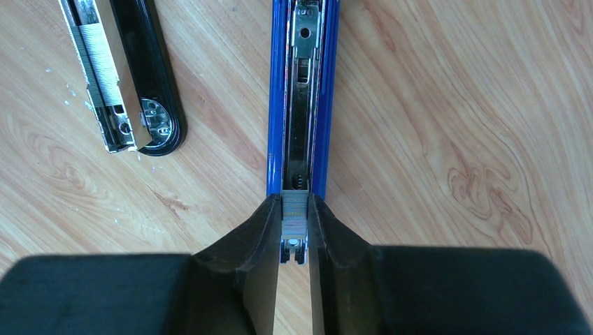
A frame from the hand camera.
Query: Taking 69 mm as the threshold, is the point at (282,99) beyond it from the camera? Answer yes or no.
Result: yes
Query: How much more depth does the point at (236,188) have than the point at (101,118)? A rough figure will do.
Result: Just about 52 mm.
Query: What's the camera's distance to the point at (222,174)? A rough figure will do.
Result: Around 186 mm.
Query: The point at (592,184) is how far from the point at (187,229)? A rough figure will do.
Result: 257 mm
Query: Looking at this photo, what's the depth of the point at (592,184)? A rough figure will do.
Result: 181 mm or so.
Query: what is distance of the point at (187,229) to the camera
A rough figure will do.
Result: The camera is 204 mm from the point at (187,229).
